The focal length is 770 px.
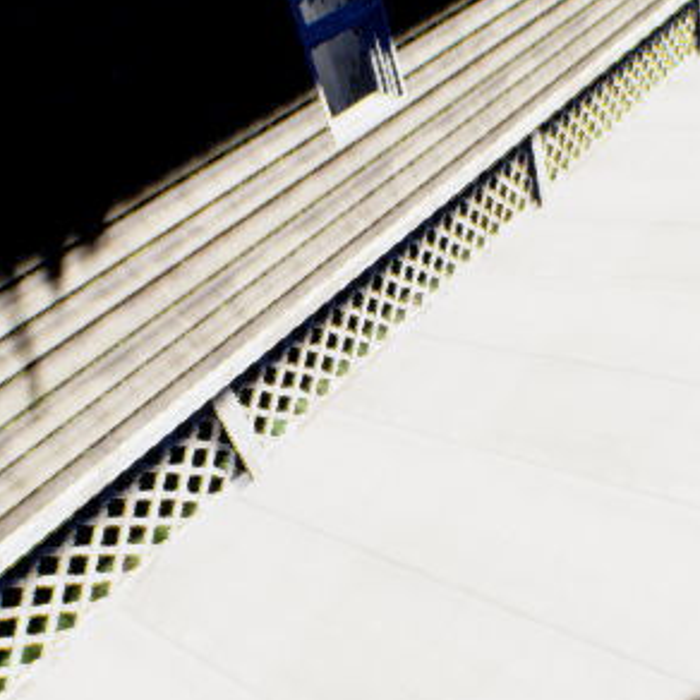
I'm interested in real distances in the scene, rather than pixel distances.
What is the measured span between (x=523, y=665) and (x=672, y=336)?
3.42 m

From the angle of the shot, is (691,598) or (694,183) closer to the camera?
(691,598)

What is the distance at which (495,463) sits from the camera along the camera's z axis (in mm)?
5802

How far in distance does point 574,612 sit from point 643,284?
3.86 meters

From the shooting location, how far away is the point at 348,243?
275 inches

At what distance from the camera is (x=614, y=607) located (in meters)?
4.38

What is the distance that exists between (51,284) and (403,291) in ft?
14.1

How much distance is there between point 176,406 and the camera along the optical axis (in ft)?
19.1

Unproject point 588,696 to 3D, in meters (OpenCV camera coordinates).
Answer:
(1.33, 1.93, 3.96)

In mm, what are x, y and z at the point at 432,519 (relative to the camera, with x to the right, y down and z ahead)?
(618, 1262, 5517)

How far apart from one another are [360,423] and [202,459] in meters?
1.52

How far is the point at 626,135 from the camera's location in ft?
34.0

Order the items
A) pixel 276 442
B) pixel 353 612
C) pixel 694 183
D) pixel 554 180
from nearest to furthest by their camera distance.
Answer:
pixel 353 612 → pixel 276 442 → pixel 694 183 → pixel 554 180

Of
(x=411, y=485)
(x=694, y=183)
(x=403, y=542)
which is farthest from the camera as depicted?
(x=694, y=183)

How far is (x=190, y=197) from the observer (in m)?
5.78

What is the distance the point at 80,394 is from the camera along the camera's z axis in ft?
17.5

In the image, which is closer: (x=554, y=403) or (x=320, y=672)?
(x=320, y=672)

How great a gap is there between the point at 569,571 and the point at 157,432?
3.07 metres

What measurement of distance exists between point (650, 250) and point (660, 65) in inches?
233

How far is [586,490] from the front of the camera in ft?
17.3

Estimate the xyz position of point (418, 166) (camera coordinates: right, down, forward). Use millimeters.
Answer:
(678, -1692, 7535)

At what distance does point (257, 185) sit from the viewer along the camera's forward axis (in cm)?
619

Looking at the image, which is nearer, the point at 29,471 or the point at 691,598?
the point at 691,598
